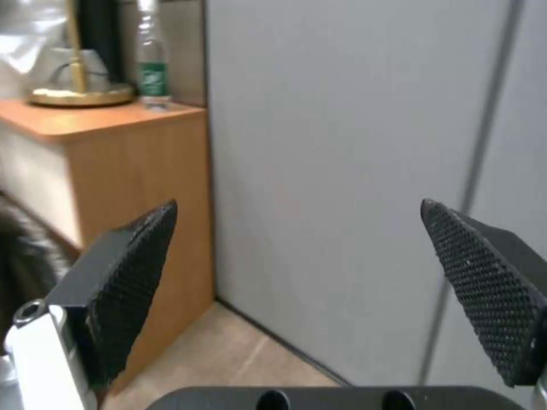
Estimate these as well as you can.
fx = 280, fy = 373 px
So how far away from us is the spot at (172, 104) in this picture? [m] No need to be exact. The camera is 0.66 m from the spot at (172, 104).
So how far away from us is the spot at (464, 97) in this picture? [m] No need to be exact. The camera is 0.38 m from the spot at (464, 97).
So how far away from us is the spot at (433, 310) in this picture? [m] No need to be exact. The camera is 0.49 m from the spot at (433, 310).
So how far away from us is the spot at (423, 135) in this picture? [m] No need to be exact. The camera is 0.42 m from the spot at (423, 135).
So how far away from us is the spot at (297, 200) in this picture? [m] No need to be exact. The camera is 0.58 m from the spot at (297, 200).
